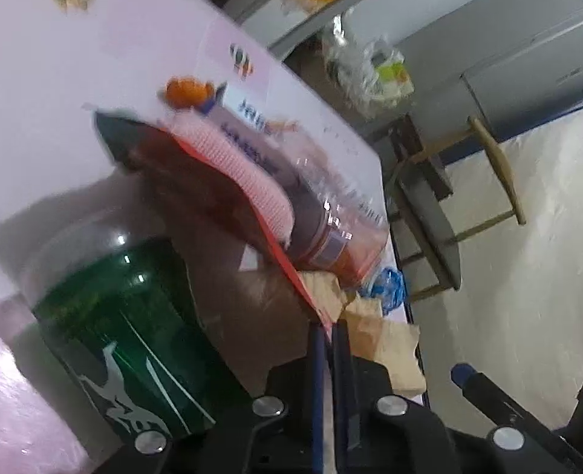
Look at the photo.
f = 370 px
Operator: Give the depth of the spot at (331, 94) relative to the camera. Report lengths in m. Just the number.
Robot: 1.44
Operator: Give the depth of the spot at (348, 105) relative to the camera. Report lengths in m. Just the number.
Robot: 1.47
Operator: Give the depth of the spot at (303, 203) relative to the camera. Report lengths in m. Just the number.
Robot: 0.28
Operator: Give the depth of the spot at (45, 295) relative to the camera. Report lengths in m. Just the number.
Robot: 0.11
